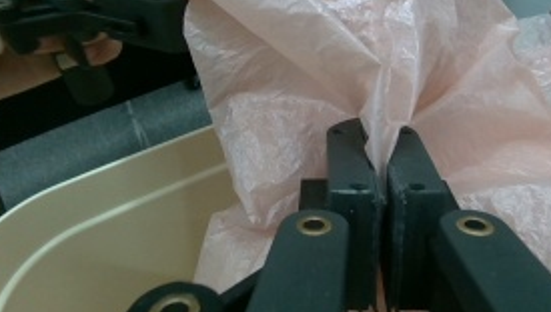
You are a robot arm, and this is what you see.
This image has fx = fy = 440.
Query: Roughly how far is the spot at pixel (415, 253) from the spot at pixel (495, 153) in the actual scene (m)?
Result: 0.089 m
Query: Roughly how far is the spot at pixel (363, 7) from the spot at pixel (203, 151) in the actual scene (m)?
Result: 0.106 m
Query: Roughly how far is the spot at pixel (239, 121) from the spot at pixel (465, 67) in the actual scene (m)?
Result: 0.085 m
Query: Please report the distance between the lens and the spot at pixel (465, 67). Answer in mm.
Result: 151 mm
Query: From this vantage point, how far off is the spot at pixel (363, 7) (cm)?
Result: 11.2 cm
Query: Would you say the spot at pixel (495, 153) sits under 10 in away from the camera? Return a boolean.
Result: True
